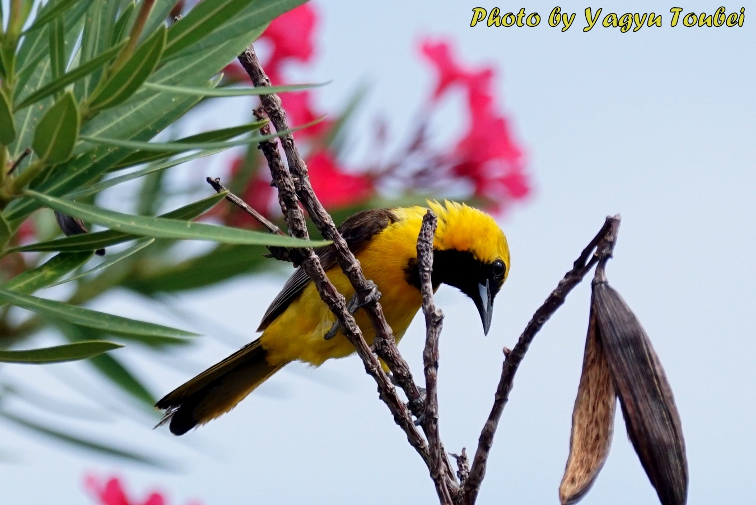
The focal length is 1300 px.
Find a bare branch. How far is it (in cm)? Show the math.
Pixel: (345, 257)
Edge pixels: (242, 54), (427, 463)
Apparent size = √((427 − 242)² + (463 − 54)²) = 449 px
Real size ≈ 18.5 cm
Distance from the camera = focal length × real size ÷ apparent size = 1300 × 18.5 ÷ 449 = 53.6 cm
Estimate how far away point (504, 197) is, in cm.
78.1
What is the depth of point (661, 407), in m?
0.46
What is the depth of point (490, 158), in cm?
75.3
